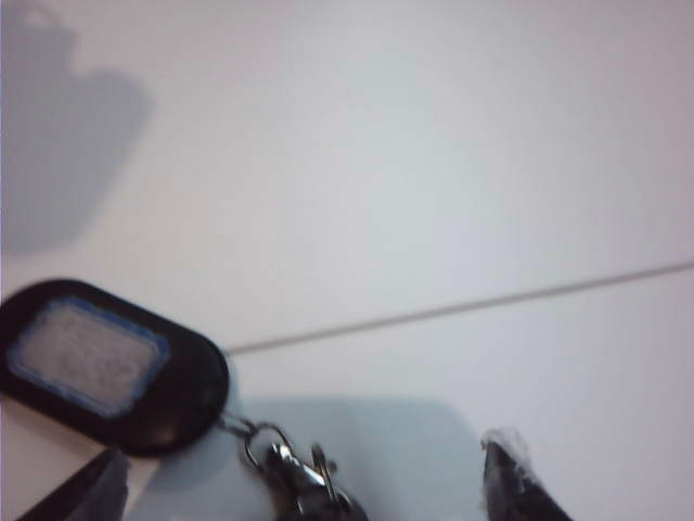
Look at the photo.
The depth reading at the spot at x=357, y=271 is 0.167m.
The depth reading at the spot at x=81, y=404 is 0.120m.
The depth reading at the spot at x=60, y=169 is 0.176m.
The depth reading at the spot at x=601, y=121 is 0.223m.
